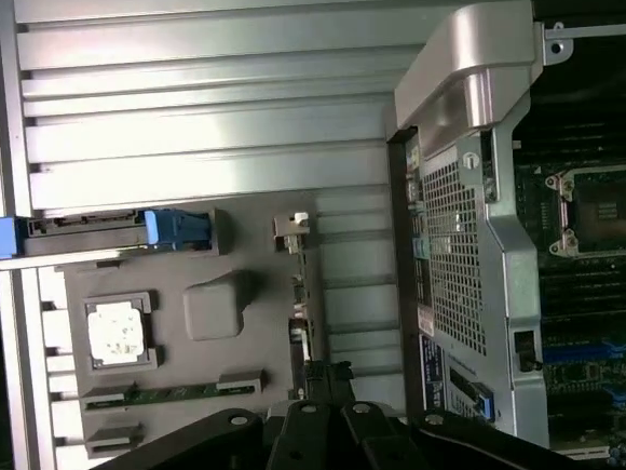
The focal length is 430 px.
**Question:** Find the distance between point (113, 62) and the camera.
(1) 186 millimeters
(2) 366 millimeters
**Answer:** (2)

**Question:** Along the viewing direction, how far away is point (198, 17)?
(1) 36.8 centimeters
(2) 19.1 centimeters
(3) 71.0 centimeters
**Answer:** (1)

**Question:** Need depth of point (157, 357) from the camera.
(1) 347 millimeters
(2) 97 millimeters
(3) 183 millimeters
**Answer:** (1)

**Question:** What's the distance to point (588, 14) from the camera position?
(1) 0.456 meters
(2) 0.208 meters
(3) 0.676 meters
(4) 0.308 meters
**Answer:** (2)

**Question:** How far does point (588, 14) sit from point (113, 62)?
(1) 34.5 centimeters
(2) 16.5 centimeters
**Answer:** (1)

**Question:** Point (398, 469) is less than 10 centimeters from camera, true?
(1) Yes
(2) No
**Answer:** (1)

